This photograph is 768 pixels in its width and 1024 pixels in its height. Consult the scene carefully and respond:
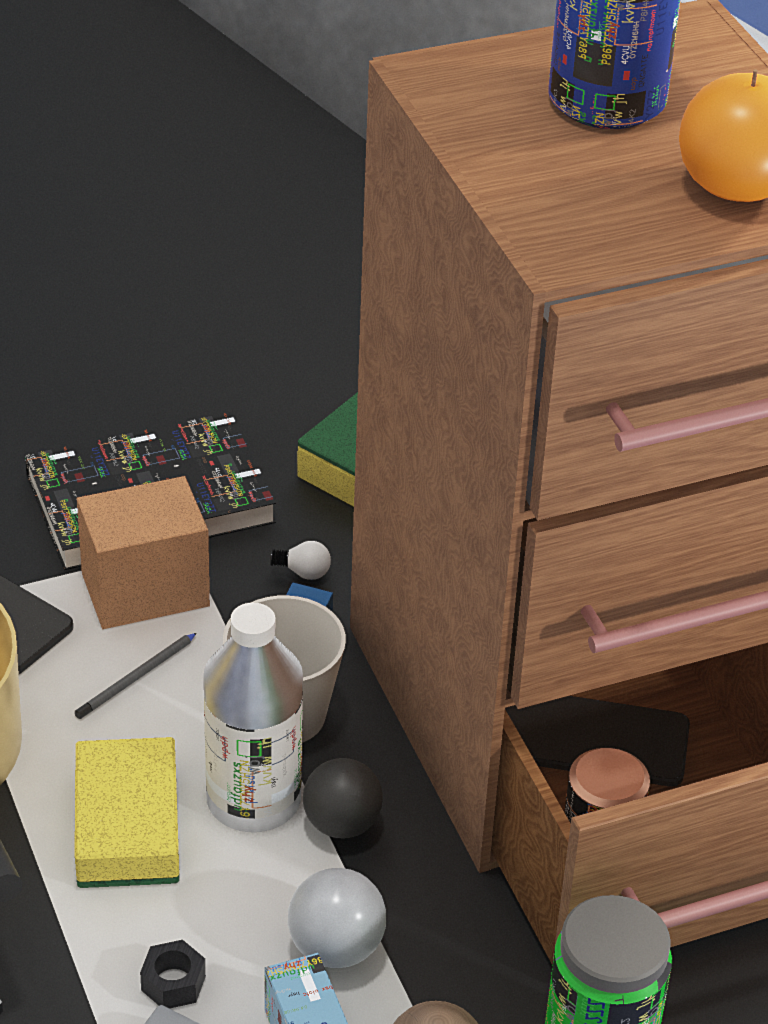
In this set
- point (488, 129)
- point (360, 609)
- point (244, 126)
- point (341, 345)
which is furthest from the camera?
point (244, 126)

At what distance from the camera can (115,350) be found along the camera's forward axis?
2.11m

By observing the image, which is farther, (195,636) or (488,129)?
(195,636)

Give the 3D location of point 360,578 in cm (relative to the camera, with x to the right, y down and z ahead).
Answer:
(-1.8, 5.0, 180.9)

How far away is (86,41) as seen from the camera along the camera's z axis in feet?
8.17

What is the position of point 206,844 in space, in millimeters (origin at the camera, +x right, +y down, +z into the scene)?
(-126, 236, 1701)

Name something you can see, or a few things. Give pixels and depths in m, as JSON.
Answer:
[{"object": "phone", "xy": [604, 727], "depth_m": 1.773}, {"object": "bulb", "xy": [304, 559], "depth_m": 1.885}]

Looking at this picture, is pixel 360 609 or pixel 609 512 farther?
pixel 360 609

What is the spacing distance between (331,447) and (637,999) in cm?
63.9

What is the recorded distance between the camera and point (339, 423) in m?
1.99

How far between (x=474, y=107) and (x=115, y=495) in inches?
19.85

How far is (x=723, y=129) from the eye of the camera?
1.38 meters

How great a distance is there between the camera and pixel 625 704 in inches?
70.52

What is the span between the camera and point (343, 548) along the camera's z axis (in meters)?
1.93

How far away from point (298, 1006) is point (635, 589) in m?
0.34

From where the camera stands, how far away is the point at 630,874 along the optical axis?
5.121 feet

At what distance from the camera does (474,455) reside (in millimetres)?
1503

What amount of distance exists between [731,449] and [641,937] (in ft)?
1.01
